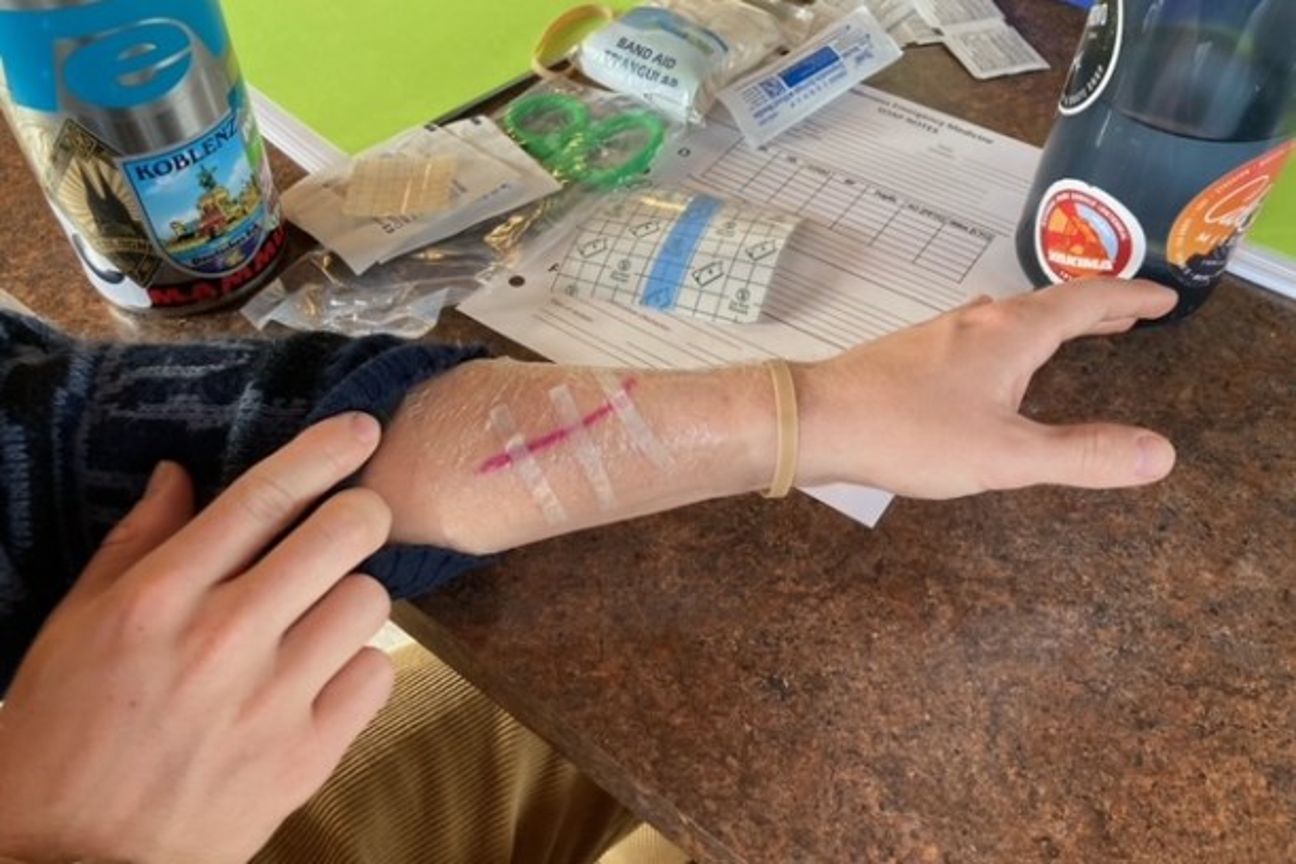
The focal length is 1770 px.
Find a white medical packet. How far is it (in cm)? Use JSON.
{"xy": [469, 202], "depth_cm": 78.5}
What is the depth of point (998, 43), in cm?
89.9
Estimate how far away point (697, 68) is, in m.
0.829
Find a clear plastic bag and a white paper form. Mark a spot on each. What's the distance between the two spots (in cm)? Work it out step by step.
Clear plastic bag: pixel (373, 291), depth ≈ 76.8 cm
White paper form: pixel (843, 257), depth ≈ 78.2 cm
Difference in the image plane ≈ 20.6 cm
Depth difference = 78.2 − 76.8 = 1.4 cm
Distance = √(difference in the image plane² + depth difference²) = √(20.6² + 1.4²) = 20.6 cm
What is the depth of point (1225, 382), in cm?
73.0
